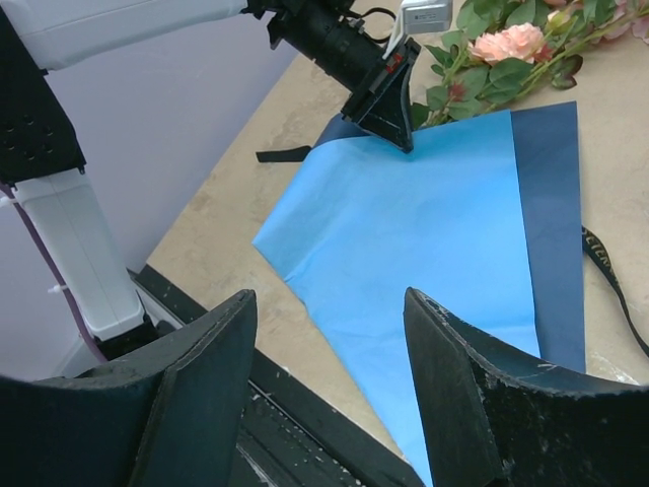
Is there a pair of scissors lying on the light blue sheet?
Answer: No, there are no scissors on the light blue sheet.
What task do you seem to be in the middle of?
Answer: Probably folding paper to wrap flowers.
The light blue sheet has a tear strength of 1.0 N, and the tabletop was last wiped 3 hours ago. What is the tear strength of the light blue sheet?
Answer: 1.0 N
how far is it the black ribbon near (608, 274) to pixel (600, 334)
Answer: approx. 0.057m
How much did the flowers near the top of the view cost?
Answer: Can't tell from the photo.
